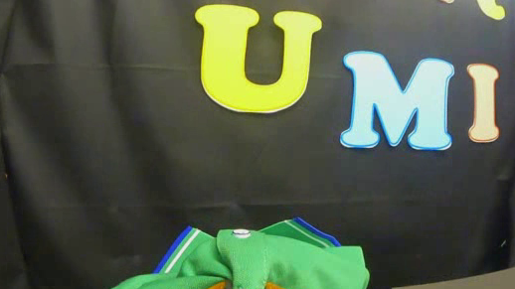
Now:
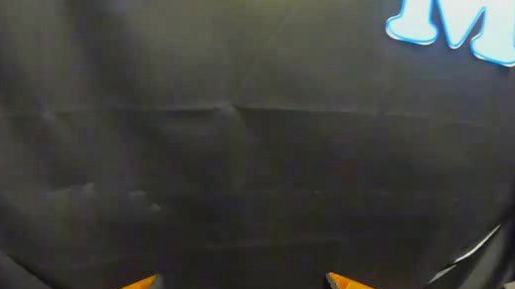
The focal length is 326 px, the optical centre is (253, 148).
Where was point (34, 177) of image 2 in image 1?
[94, 251]
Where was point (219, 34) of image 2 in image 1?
[226, 155]
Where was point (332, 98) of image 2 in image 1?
[307, 194]
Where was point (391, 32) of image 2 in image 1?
[344, 142]
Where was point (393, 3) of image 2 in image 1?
[344, 119]
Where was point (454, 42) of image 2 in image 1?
[394, 141]
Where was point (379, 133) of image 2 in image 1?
[347, 215]
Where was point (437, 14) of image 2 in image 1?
[378, 122]
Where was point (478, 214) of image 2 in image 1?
[447, 266]
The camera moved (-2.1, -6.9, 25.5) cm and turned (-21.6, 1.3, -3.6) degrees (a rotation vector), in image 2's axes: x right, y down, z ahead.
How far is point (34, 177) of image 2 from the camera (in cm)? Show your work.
Same point in image 1: (94, 251)
Lens distortion: too large to triangulate
Estimated depth ~ 50.4 cm
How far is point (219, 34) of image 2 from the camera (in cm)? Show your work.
Same point in image 1: (226, 155)
Lens distortion: too large to triangulate
Estimated depth ~ 49.9 cm
